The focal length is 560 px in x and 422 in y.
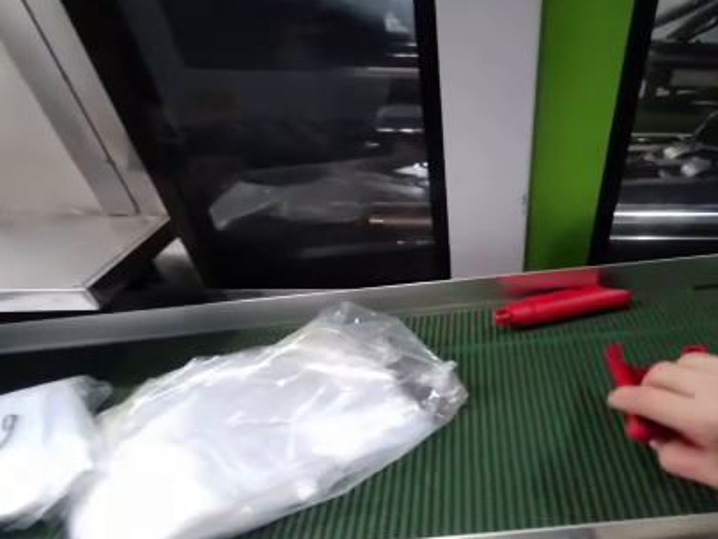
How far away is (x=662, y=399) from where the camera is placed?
9.73 inches

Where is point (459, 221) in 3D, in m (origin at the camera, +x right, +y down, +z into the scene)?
(0.104, -0.064, 0.578)

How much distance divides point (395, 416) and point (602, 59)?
0.432m

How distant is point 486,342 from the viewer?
18.40 inches

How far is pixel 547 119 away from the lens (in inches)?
20.46

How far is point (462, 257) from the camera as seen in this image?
0.604 meters

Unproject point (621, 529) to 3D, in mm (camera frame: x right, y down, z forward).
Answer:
(139, 189, 265)

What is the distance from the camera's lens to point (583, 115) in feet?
1.676

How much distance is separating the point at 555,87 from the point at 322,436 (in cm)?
43.2

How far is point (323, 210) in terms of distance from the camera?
838 millimetres

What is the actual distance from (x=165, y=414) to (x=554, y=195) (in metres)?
0.430

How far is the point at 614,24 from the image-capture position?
1.511 ft

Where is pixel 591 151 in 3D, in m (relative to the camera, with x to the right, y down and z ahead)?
(0.226, -0.156, 0.532)

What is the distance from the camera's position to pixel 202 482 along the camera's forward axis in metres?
0.386

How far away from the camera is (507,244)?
1.920 feet
